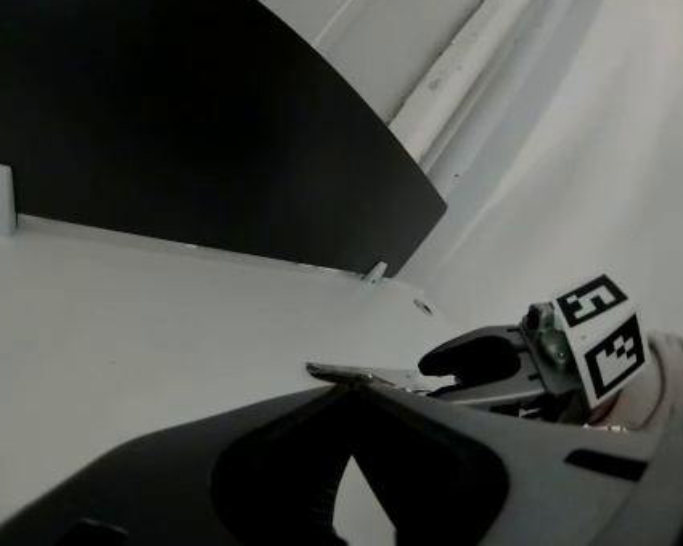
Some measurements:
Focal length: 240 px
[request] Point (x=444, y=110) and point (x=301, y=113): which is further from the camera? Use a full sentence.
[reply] Between point (x=444, y=110) and point (x=301, y=113), the greater distance from the camera belongs to point (x=444, y=110).
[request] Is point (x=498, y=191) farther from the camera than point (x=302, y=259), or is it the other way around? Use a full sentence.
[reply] Of the two, point (x=498, y=191) and point (x=302, y=259), the farther is point (x=498, y=191).
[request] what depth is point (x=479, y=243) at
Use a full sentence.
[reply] Point (x=479, y=243) appears at a camera distance of 803 mm.
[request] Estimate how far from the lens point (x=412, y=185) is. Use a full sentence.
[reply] In camera coordinates, point (x=412, y=185) has a depth of 433 mm.
